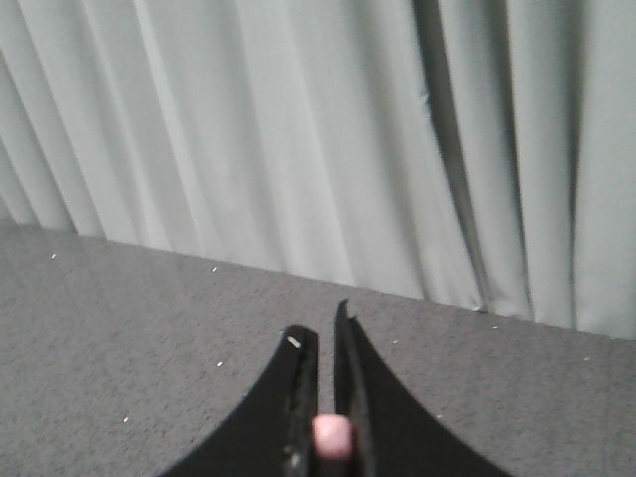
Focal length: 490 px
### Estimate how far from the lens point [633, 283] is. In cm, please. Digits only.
56.5

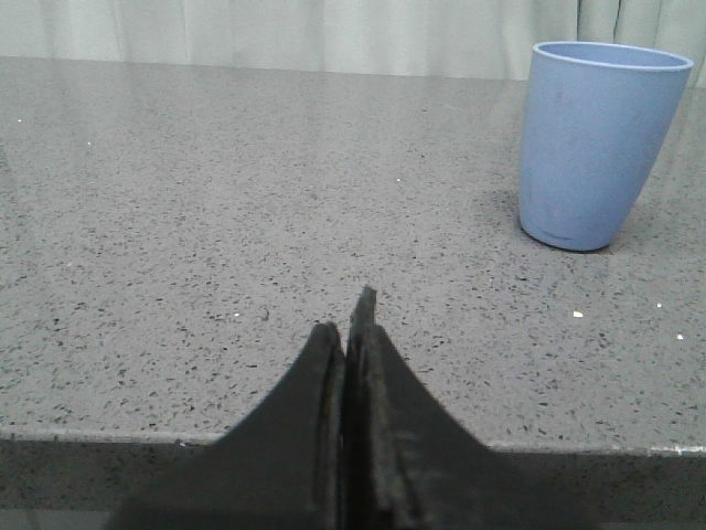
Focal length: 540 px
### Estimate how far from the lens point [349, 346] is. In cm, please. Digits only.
12.3

